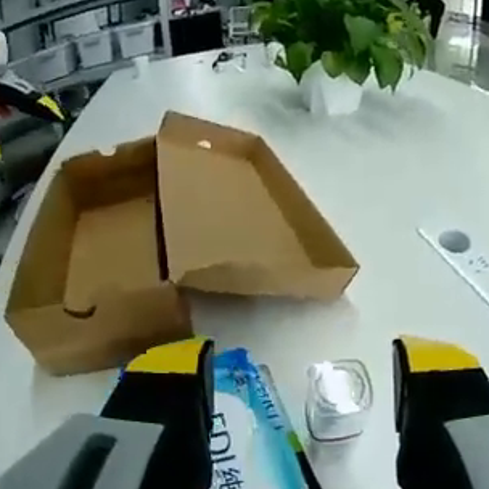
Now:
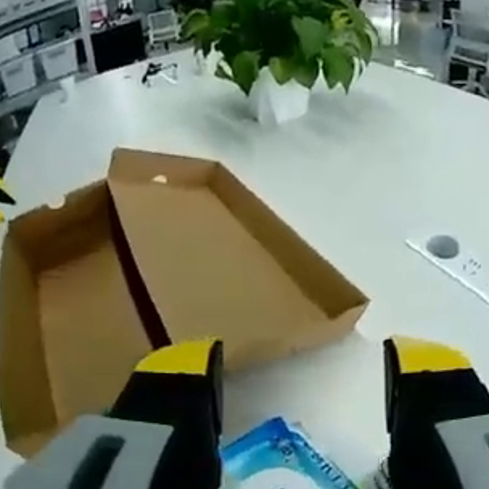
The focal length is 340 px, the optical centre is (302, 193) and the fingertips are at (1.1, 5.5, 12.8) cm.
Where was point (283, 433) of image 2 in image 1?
[242, 364]
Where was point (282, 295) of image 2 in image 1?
[285, 251]
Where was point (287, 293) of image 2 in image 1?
[290, 251]
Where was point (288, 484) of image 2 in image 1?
[229, 411]
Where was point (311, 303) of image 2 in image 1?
[306, 257]
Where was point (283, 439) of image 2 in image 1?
[240, 369]
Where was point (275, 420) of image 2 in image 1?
[239, 350]
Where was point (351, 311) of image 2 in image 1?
[339, 271]
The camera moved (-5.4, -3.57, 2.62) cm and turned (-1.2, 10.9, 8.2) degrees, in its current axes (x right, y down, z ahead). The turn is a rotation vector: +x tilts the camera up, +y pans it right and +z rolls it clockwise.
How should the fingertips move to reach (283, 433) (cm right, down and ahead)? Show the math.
Match in image 1: (242, 364)
Lens distortion: large, but it mostly cancels out here
With the camera's turn undone = (242, 364) rotated by (1.2, -10.9, -8.2) degrees = (200, 375)
Shift in x = 200 - 283 = -83 px
Pixels from centre = 200 - 302 = -102 px
Depth = (focal length * move right - pixels from centre * move ahead) / shift = (340 * (-5.4) - (-102) * 2.62) / (-83) = (-1836 - (-267.24)) / (-83) = -1568.76 / (-83) = 18.9 cm
Right of the camera: about -1.3 cm
Down from the camera: about 16.4 cm
From the fingertips = (right, down, depth) - fingertips = (-1.3, 16.4, 18.9) - (1.1, 5.5, 12.8) = (-2.4, 10.9, 6.1) cm
Between the fingers? no
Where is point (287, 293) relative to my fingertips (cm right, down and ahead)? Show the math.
Match in image 1: (290, 251)
Lens distortion: small
With the camera's turn undone = (290, 251) rotated by (1.2, -10.9, -8.2) degrees = (233, 251)
Shift in x = 233 - 287 = -54 px
Pixels from centre = 233 - 302 = -69 px
Depth = (focal length * move right - pixels from centre * move ahead) / shift = (340 * (-5.4) - (-69) * 2.62) / (-54) = (-1836 - (-180.78)) / (-54) = -1655.22 / (-54) = 30.7 cm
Right of the camera: about -1.4 cm
Down from the camera: about 9.3 cm
From the fingertips = (right, down, depth) - fingertips = (-1.4, 9.3, 30.7) - (1.1, 5.5, 12.8) = (-2.5, 3.8, 17.9) cm
Between the fingers? no
